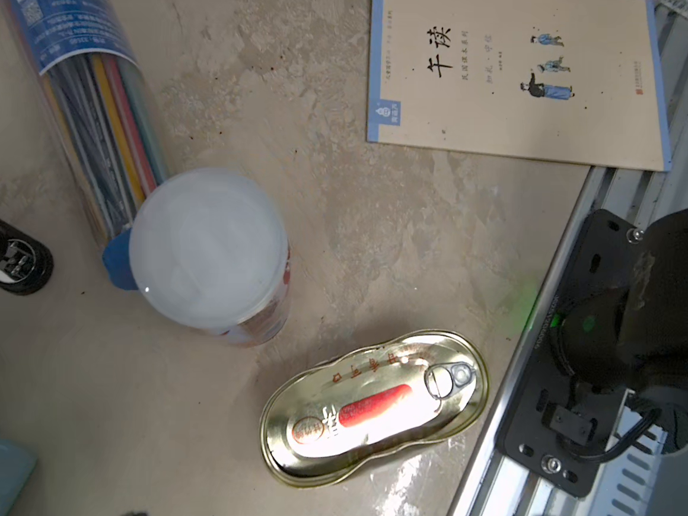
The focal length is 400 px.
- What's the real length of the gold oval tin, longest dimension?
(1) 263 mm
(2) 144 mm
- (2)
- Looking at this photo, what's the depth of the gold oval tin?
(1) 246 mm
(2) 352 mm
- (1)
